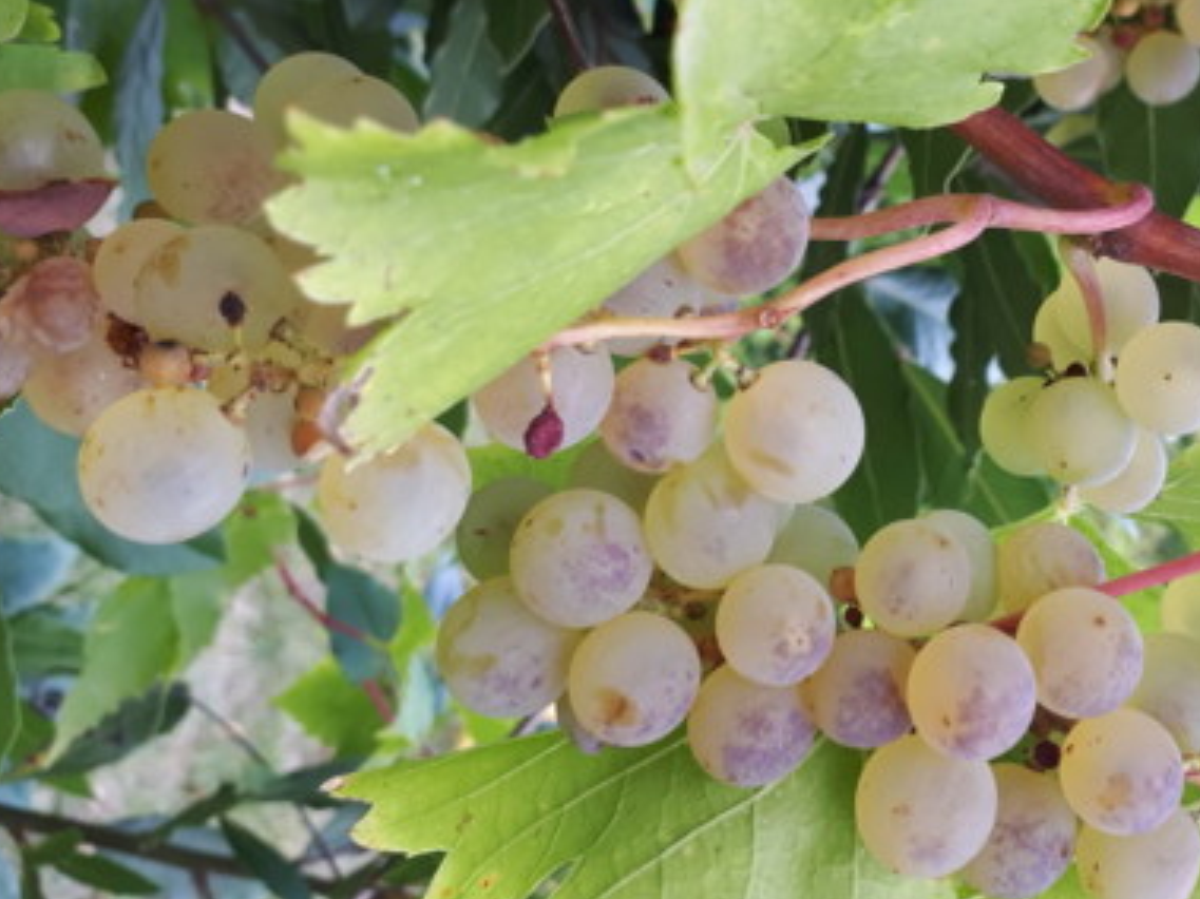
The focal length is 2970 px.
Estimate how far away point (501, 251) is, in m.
0.289
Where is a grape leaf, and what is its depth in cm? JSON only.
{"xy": [492, 242], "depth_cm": 28.7}
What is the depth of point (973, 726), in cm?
34.1
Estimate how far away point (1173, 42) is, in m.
0.551
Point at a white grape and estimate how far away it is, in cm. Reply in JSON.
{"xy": [163, 463], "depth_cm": 31.9}
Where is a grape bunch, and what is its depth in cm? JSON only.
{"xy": [1106, 390], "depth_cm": 36.7}
